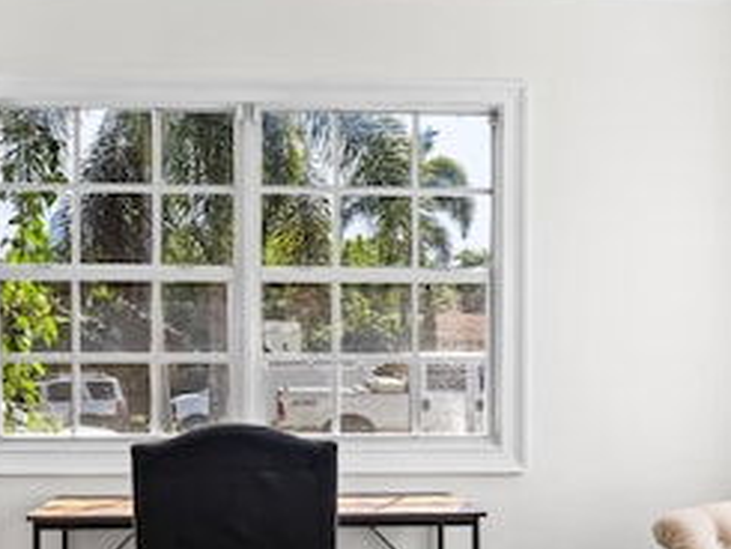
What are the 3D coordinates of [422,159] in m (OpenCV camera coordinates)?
(0.19, -0.41, 3.54)

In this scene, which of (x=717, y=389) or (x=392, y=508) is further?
(x=717, y=389)

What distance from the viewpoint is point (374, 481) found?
3328 mm

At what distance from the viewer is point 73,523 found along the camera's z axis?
2.68 m

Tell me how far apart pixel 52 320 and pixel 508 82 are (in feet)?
6.08

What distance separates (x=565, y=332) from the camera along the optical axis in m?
3.48

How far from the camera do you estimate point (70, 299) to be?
3292 millimetres

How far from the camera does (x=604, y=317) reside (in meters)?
3.50

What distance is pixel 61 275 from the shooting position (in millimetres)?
3273

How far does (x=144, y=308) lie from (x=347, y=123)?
3.28ft

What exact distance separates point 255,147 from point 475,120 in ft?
2.69

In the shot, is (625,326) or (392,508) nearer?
(392,508)

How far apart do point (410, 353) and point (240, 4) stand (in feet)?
4.55

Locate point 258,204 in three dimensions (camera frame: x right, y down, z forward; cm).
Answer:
(-40, -24, 340)

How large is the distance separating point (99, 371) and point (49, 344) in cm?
21

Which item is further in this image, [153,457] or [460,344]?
[460,344]

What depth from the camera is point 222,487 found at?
2.34m

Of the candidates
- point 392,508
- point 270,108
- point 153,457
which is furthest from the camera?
point 270,108

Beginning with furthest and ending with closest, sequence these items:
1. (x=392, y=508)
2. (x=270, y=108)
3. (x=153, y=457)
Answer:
(x=270, y=108)
(x=392, y=508)
(x=153, y=457)

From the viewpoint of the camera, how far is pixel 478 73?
3520mm

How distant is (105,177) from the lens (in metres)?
3.35

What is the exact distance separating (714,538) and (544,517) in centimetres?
81

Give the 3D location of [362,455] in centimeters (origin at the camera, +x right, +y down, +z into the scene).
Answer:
(-2, 66, 335)
